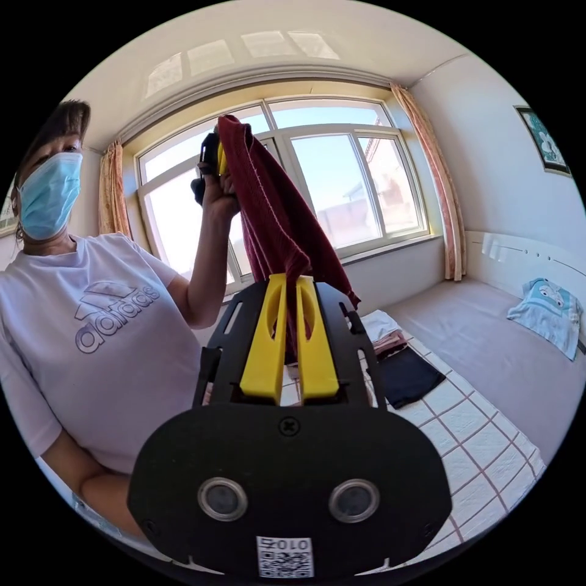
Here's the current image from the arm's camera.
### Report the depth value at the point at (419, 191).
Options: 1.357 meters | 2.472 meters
1.357 meters

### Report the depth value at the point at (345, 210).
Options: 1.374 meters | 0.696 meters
1.374 meters

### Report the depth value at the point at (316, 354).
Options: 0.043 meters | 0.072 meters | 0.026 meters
0.072 meters

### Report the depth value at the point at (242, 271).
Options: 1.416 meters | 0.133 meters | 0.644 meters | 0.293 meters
1.416 meters

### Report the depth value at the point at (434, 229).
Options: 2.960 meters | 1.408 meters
1.408 meters

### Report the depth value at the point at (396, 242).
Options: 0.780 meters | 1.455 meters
1.455 meters

